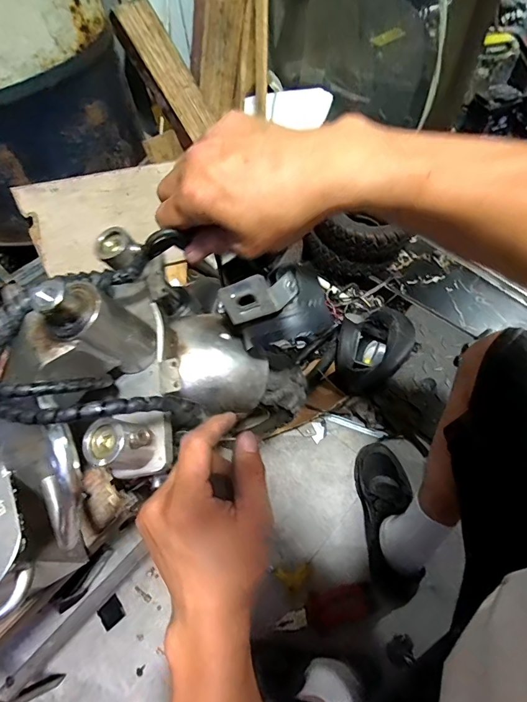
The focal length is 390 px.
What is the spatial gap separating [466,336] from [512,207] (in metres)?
0.77

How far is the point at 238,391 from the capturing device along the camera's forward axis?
384 mm

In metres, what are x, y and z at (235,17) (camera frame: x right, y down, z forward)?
(-0.067, -0.813, 0.956)

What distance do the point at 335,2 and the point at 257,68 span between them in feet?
0.73

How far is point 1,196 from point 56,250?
0.15m

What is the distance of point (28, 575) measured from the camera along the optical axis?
36.0 cm

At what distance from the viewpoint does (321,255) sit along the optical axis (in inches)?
40.69

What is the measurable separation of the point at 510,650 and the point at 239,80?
1242mm

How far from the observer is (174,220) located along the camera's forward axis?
0.29 metres

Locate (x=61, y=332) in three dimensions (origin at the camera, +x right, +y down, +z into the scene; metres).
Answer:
(-0.142, -0.013, 0.277)

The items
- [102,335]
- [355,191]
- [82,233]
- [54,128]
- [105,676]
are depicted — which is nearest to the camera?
[355,191]

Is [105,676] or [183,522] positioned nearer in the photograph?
[183,522]

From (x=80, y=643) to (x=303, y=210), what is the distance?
87.7 cm

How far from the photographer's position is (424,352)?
0.96m

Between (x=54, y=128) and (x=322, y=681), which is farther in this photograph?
(x=54, y=128)

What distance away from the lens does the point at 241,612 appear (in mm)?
260

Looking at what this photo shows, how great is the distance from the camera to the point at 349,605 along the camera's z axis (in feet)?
2.44

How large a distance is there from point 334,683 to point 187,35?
4.758 ft

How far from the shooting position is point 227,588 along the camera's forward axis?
0.845ft

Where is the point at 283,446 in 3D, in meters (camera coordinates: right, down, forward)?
(0.046, 0.220, 0.899)

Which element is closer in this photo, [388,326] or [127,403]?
[127,403]

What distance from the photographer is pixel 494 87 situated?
3.431 feet

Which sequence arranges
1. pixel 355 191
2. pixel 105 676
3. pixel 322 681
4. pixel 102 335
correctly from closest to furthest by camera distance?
pixel 355 191 < pixel 102 335 < pixel 322 681 < pixel 105 676
